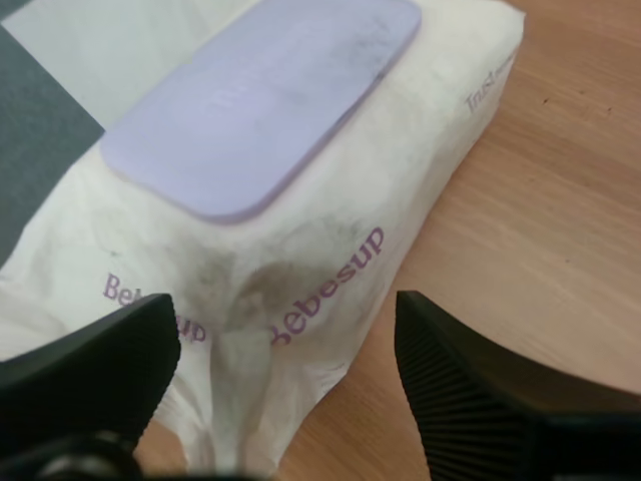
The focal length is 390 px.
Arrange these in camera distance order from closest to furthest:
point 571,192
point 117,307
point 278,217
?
point 278,217
point 117,307
point 571,192

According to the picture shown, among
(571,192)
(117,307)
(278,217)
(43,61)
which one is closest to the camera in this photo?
(278,217)

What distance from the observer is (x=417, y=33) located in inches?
5.42

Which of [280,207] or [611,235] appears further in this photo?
[611,235]

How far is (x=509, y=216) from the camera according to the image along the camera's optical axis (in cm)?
18.4

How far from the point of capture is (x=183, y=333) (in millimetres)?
120

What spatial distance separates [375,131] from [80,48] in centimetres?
14.8

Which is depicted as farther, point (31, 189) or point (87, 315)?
point (31, 189)

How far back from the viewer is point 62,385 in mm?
66

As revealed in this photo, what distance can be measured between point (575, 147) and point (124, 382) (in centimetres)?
21.9

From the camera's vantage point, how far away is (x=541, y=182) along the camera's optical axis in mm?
191

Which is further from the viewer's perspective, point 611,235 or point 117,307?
point 611,235

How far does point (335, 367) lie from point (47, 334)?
0.334 ft

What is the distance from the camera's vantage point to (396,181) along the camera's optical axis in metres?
0.120

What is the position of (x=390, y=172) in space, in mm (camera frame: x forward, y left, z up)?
(119, -19, 20)

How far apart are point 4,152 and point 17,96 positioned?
0.025 meters

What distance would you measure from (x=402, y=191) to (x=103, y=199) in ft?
0.313

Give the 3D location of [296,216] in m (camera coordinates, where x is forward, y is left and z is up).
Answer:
(0.106, 0.008, 0.006)

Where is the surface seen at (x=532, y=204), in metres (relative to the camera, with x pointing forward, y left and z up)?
(0.186, -0.098, 0.016)

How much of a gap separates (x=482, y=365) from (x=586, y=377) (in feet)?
0.372

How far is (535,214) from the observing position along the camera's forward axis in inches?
7.22

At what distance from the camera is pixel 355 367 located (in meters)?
0.160

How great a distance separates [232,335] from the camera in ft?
0.344
